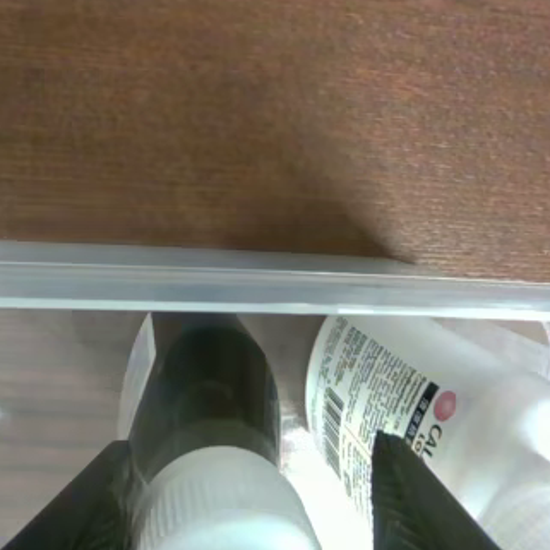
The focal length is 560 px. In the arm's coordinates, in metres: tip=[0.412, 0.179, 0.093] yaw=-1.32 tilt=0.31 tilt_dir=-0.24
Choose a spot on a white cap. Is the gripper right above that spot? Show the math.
White cap: at (223, 525)
Going straight down, the gripper lands at: (230, 471)
Offset right in the picture ≈ -0.004 m
Offset up in the picture ≈ 0.005 m (measured in the arm's xy plane; from this camera angle, the point appears below the landing spot)
Picture right, in the arm's axes = (cos(yaw), sin(yaw)) = (cos(-1.32), sin(-1.32)) = (0.248, -0.969)
Picture up, in the arm's axes = (-sin(yaw), cos(yaw)) = (0.969, 0.248)
Move = offset right × picture right + offset up × picture up = -0.004 × (0.248, -0.969) + 0.005 × (0.969, 0.248) = (0.004, 0.005) m
Target = tip + move = (0.412, 0.179) + (0.004, 0.005) = (0.416, 0.184) m
Distance to move = √(0.004² + 0.005²) = 0.006 m
Lined up (within 0.02 m)? 0.006 < 0.02, so yes
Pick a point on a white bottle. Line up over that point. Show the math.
White bottle: at (405, 381)
Going straight down, the gripper lands at: (230, 471)
Offset right in the picture ≈ 0.048 m
Offset up in the picture ≈ 0.001 m
Picture right, in the arm's axes = (cos(yaw), sin(yaw)) = (cos(-1.32), sin(-1.32)) = (0.248, -0.969)
Picture up, in the arm's axes = (-sin(yaw), cos(yaw)) = (0.969, 0.248)
Move = offset right × picture right + offset up × picture up = 0.048 × (0.248, -0.969) + 0.001 × (0.969, 0.248) = (0.013, -0.046) m
Target = tip + move = (0.412, 0.179) + (0.013, -0.046) = (0.425, 0.133) m
Distance to move = √(0.013² + (-0.046)²) = 0.048 m
Lined up before the move (within 0.02 m)? 0.048 ≥ 0.02, so no
